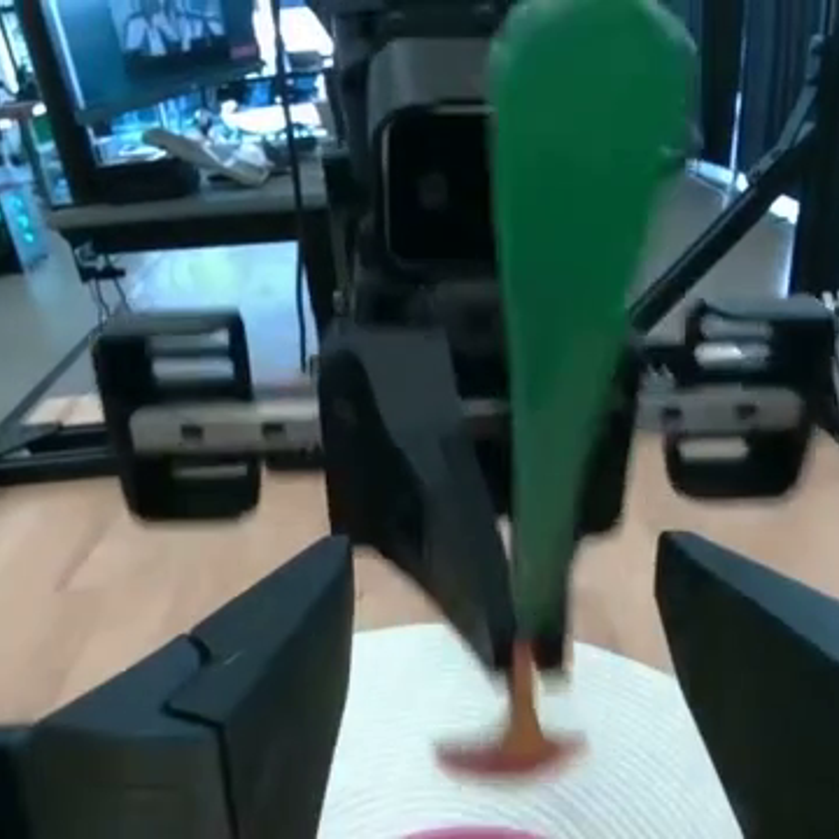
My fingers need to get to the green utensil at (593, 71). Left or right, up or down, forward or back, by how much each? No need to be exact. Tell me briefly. Go 0 centimetres to the right, 6 centimetres up and 3 centimetres back.
